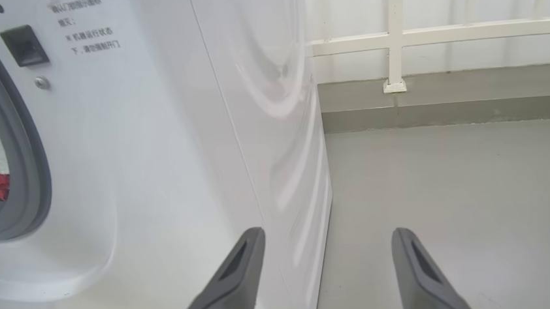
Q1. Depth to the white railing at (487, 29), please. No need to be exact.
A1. 86 cm.

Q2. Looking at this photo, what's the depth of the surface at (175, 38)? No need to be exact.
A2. 19 cm.

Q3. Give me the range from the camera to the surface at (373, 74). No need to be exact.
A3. 104 cm.

